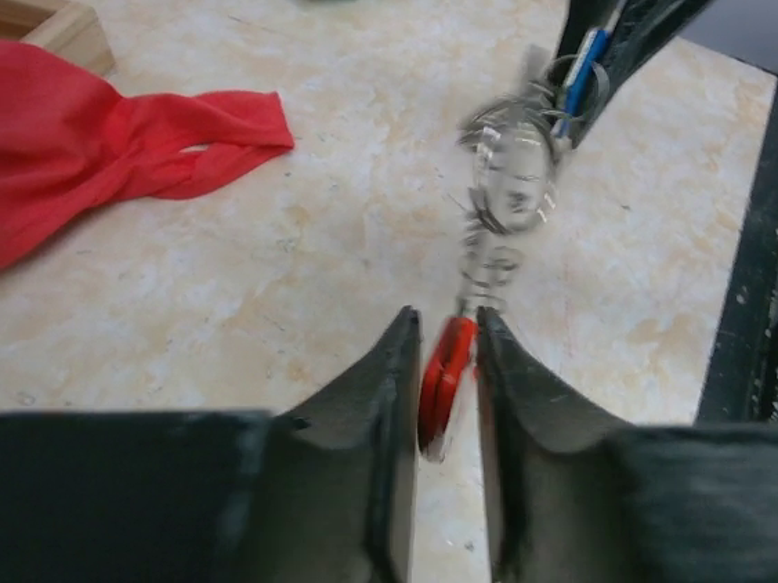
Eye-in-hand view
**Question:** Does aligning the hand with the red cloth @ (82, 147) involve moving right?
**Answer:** nope

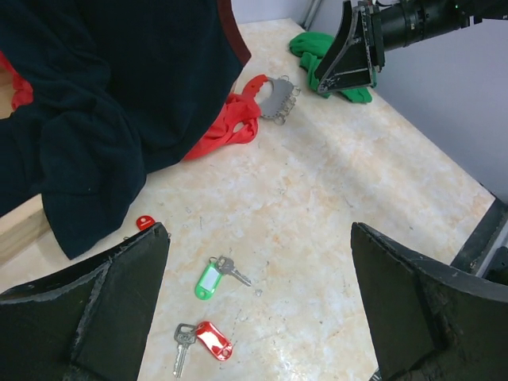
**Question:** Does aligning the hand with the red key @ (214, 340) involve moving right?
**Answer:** nope

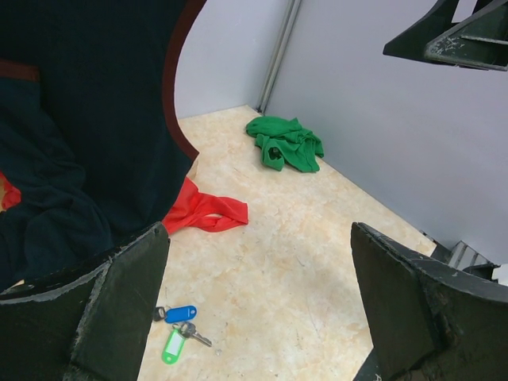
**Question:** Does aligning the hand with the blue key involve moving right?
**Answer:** nope

